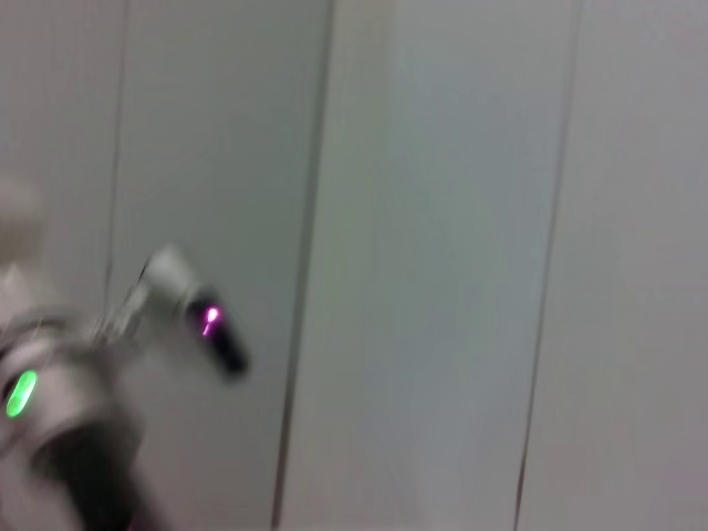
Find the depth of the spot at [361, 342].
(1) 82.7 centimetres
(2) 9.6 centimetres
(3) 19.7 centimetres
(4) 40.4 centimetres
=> (1)
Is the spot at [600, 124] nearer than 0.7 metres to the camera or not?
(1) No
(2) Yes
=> (2)
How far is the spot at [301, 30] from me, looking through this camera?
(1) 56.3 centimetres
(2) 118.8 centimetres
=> (2)
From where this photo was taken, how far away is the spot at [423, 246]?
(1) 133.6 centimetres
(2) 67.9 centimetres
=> (2)
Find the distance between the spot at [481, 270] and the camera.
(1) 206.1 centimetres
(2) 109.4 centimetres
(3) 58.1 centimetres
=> (3)
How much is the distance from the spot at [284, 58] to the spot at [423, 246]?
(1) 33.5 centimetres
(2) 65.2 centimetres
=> (2)
